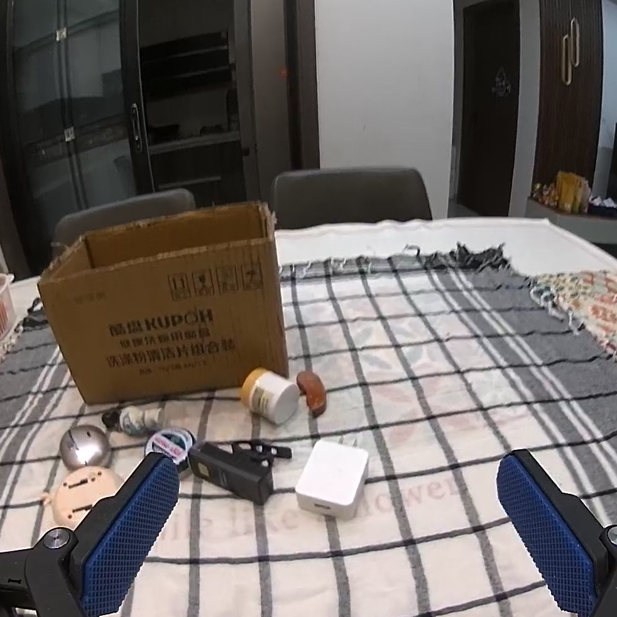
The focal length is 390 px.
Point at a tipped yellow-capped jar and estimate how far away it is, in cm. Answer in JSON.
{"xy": [271, 394], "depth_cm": 32.7}
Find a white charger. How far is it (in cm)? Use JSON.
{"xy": [332, 479], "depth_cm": 27.1}
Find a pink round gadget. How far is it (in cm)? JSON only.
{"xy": [80, 495], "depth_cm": 23.3}
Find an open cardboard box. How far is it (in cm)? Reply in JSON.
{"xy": [174, 313], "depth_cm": 31.8}
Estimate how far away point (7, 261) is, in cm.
133.8
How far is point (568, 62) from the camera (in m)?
1.822
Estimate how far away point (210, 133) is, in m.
3.124
